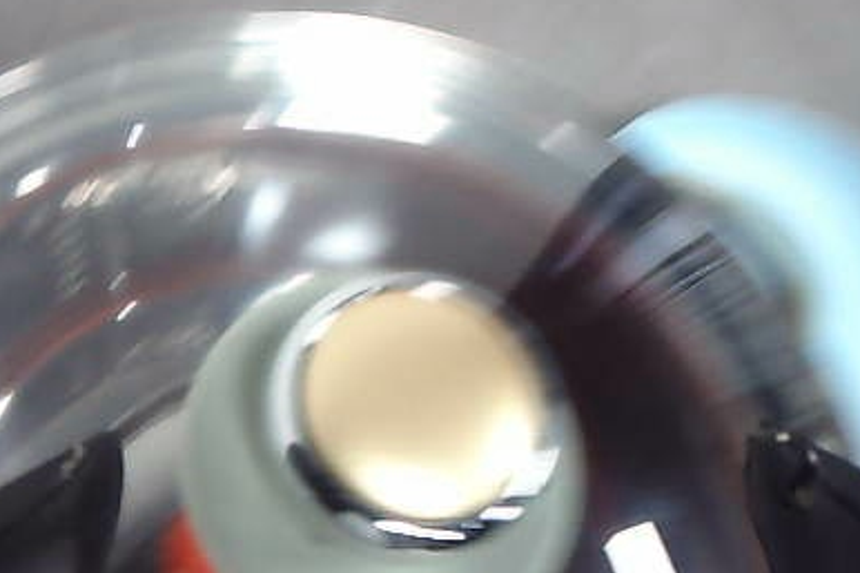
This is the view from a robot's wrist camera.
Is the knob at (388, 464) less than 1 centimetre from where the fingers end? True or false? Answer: false
